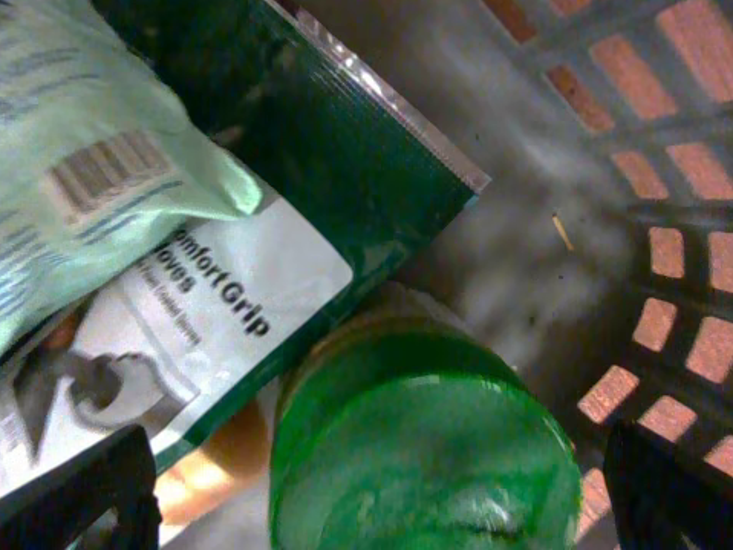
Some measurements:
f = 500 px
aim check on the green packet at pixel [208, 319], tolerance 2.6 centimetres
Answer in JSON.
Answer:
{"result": false}
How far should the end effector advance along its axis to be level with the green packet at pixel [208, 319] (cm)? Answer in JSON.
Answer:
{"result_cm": 4.1}
